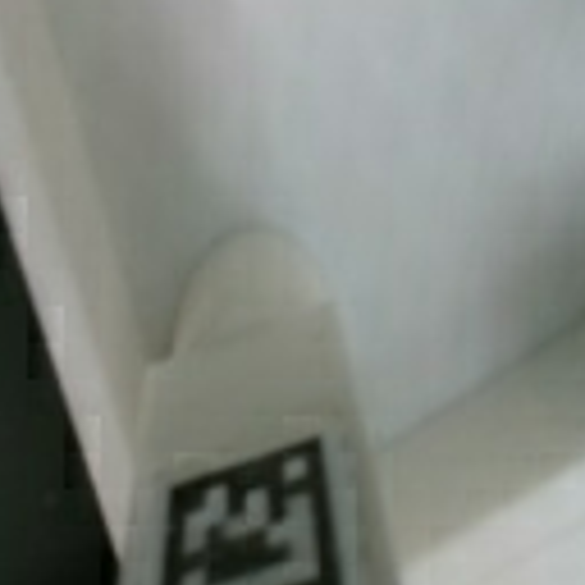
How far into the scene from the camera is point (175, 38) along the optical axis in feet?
0.425

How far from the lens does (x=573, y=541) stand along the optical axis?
12.4 centimetres

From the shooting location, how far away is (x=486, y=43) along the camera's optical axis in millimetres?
133

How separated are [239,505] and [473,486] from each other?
63 mm

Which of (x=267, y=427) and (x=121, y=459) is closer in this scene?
(x=267, y=427)

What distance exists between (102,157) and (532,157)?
7.9cm

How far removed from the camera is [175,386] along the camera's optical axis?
0.097 metres

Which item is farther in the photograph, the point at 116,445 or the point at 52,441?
the point at 52,441

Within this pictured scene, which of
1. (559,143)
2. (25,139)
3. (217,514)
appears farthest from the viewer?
(559,143)

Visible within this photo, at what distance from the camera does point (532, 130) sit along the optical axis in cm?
13.6

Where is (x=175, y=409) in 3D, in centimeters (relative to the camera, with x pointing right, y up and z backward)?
(-1.5, -0.9, -9.4)

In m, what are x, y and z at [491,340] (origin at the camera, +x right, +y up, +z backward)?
(0.039, -0.005, -0.143)

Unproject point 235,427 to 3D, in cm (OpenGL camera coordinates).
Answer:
(-0.7, -0.9, -8.8)

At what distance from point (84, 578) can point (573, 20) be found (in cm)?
11.4

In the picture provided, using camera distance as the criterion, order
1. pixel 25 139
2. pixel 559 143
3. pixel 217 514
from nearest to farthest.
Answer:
pixel 217 514 < pixel 25 139 < pixel 559 143

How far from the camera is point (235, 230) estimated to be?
0.137m

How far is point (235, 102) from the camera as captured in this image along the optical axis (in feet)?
0.434

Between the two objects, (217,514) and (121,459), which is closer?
(217,514)

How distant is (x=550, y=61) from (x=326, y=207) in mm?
42

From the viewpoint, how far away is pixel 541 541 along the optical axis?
0.124m

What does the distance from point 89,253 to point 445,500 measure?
0.221 ft

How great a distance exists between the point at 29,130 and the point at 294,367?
1.84 inches

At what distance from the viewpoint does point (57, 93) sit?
0.125 m
